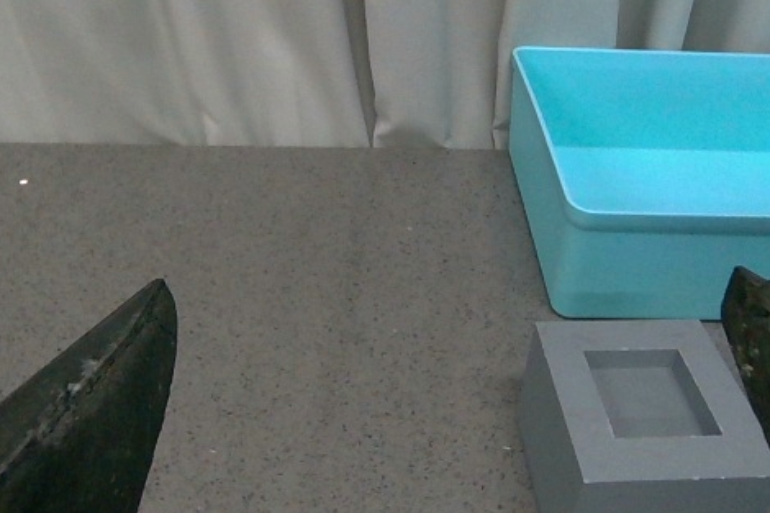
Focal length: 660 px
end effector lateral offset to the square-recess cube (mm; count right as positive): 109
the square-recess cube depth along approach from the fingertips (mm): 108
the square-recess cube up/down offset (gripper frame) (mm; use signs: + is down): 177
